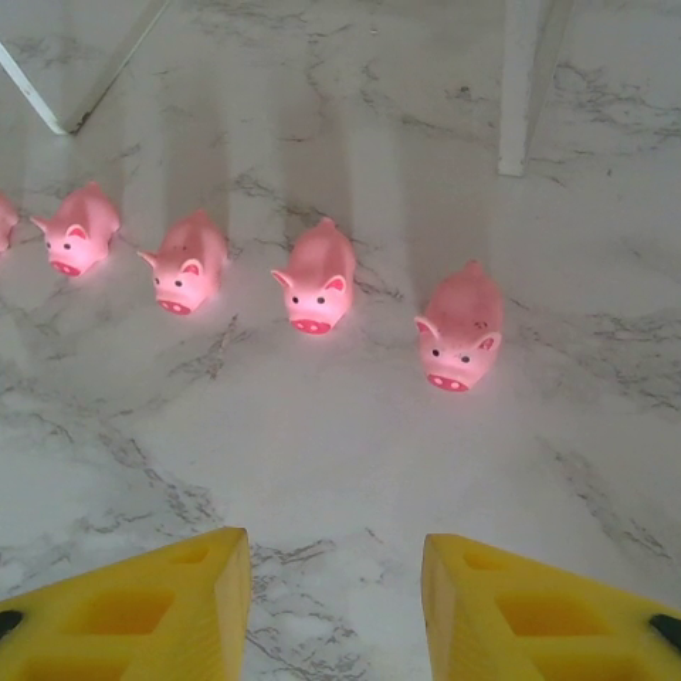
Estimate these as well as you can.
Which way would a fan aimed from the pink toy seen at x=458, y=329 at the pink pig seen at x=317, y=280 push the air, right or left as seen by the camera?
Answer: Left.
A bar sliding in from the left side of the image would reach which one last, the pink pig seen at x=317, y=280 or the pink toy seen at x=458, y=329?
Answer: The pink toy.
